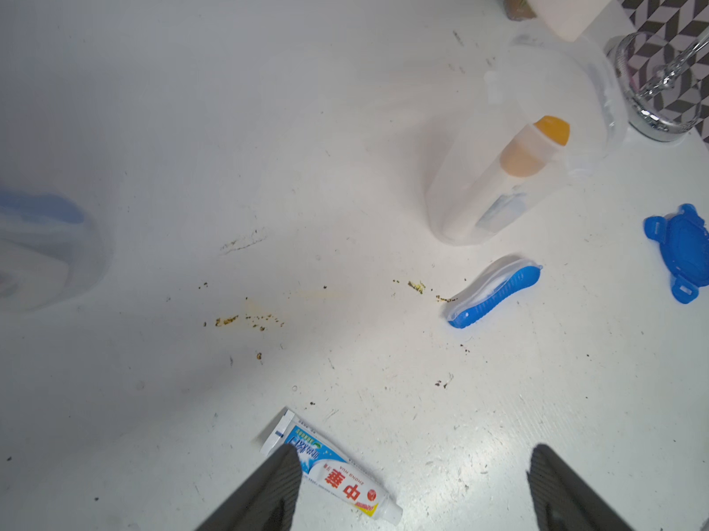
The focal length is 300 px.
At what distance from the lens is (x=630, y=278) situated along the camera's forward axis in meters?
0.287

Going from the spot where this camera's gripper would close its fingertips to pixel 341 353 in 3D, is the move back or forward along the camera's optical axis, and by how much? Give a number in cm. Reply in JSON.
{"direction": "forward", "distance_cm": 14.3}

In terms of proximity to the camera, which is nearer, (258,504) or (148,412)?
(258,504)

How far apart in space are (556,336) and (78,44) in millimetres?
463

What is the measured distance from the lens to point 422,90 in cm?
31.9

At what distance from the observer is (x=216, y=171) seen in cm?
26.5

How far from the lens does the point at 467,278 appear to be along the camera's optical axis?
10.42 inches

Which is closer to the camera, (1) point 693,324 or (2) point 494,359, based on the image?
(2) point 494,359

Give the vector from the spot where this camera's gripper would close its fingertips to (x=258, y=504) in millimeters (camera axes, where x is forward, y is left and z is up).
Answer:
(-19, 38, 3)

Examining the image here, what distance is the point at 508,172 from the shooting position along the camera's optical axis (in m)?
0.177

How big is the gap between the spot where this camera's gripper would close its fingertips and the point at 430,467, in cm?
16.0

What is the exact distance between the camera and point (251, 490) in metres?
0.076

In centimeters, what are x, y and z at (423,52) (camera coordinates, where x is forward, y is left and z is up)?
(33.4, -8.0, 21.9)

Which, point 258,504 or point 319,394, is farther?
point 319,394

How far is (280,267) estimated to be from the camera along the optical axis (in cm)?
24.8

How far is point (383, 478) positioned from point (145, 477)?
0.502 ft

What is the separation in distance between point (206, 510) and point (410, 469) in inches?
5.38

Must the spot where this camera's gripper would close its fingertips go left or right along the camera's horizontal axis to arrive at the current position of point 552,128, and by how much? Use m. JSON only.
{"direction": "right", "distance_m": 0.101}

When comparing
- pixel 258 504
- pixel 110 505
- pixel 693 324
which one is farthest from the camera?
pixel 693 324

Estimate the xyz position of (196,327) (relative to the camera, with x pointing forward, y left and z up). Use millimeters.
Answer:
(229, 109, -43)

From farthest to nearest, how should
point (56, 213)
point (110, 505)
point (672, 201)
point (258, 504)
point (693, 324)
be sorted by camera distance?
point (672, 201), point (693, 324), point (56, 213), point (110, 505), point (258, 504)

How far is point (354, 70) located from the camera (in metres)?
0.314

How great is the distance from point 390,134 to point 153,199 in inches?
8.03

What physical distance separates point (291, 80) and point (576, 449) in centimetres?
40.8

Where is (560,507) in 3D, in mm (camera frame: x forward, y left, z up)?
(62, -50, -56)

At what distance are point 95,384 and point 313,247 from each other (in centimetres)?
16.1

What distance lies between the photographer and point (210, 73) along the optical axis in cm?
29.1
